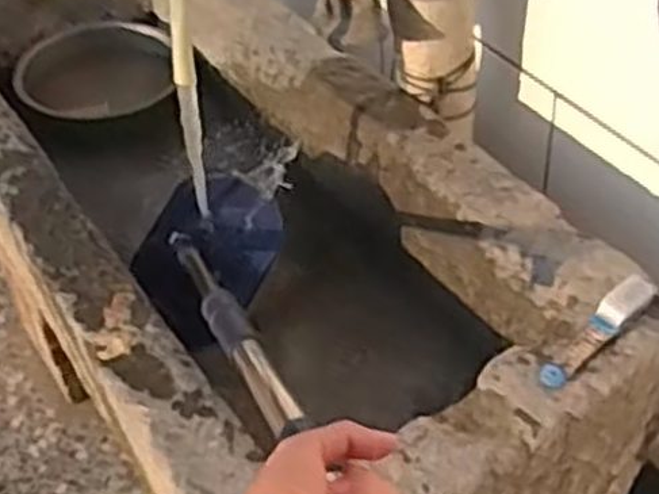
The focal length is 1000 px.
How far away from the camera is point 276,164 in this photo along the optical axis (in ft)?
3.83

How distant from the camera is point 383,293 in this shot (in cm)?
124.0

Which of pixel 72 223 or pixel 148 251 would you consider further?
pixel 148 251

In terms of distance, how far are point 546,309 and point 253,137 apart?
48.3 cm

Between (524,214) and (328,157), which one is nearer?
(524,214)

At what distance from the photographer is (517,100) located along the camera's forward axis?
133.0 cm

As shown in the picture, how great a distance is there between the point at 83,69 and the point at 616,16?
0.87 metres

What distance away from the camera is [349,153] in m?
1.27

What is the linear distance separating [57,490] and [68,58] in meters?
0.74

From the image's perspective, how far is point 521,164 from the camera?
1.37 m

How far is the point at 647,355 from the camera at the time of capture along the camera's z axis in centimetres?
93.3

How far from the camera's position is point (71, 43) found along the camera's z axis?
5.236 ft

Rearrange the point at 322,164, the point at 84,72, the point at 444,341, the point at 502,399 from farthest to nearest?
the point at 84,72
the point at 322,164
the point at 444,341
the point at 502,399

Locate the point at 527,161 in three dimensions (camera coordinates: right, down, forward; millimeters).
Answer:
(272, -117, 1361)

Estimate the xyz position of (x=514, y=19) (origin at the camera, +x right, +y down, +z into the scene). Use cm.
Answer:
(24.0, -29.4, 127.2)

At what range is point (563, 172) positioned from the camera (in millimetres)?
1317

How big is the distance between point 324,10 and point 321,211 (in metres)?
0.27

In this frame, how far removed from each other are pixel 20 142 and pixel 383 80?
466 mm

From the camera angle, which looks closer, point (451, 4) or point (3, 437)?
point (451, 4)

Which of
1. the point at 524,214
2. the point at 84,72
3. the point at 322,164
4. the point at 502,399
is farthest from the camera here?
the point at 84,72

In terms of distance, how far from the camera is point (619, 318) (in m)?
0.92

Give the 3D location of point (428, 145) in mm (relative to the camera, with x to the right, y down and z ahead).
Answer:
(118, -121, 1182)

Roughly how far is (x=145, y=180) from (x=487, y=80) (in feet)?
1.61
